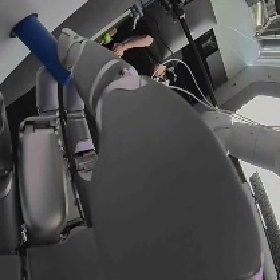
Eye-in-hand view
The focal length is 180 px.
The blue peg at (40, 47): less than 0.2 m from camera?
Yes
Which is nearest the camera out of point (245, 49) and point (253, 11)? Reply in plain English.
Of point (245, 49) and point (253, 11), the lower depth value goes to point (253, 11).
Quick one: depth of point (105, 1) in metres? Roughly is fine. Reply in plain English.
The camera's distance to point (105, 1) comes out to 0.3 m.
